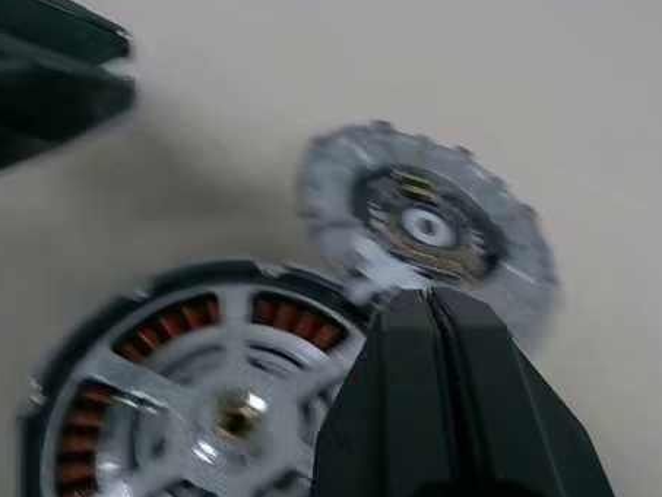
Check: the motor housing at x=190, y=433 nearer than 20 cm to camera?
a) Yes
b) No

a) Yes

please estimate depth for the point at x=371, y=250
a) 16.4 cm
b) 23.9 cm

a) 16.4 cm

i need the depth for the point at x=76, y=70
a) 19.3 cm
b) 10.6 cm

b) 10.6 cm

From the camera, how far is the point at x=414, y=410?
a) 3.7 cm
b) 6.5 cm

b) 6.5 cm

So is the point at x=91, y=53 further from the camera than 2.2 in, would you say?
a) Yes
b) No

a) Yes

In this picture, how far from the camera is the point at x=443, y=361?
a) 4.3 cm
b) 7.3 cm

b) 7.3 cm

